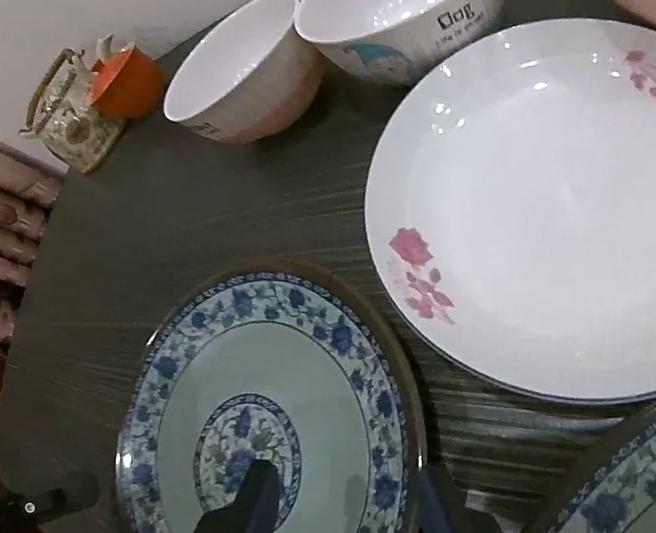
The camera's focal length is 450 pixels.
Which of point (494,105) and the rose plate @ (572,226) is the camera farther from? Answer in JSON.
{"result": "point (494,105)"}
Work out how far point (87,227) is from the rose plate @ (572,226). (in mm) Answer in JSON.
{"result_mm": 473}
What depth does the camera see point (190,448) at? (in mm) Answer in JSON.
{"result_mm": 222}
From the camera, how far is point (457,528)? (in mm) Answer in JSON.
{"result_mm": 76}
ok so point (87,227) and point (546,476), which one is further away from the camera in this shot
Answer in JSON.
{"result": "point (87,227)"}
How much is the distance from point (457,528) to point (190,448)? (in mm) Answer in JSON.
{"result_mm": 184}
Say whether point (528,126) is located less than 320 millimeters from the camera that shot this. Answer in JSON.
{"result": true}
